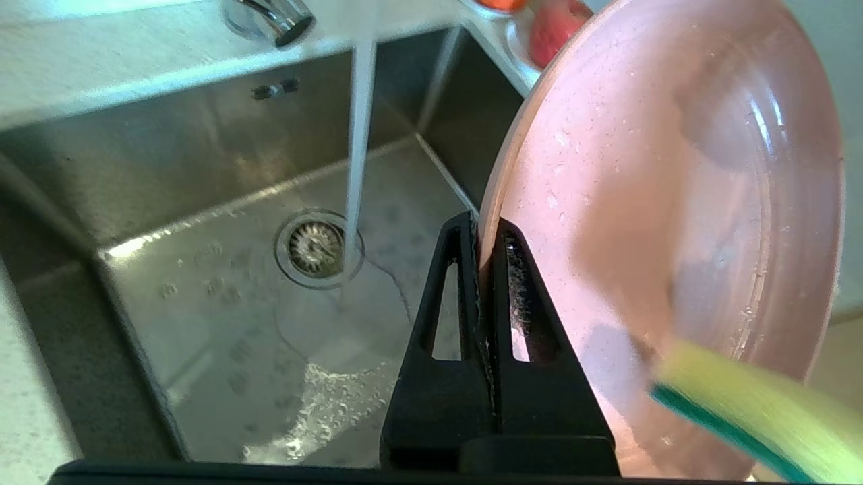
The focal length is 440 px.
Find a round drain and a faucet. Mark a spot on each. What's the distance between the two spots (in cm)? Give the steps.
Round drain: at (310, 241), depth ≈ 56.2 cm
Faucet: at (288, 21), depth ≈ 37.8 cm
Offset across the image ≈ 19.3 cm
Depth offset = 56.2 − 37.8 = 18.4 cm
Distance = √(offset across the image² + depth offset²) = √(19.3² + 18.4²) = 26.7 cm
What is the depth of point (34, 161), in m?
0.370
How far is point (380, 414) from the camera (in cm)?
49.7
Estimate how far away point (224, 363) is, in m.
0.467
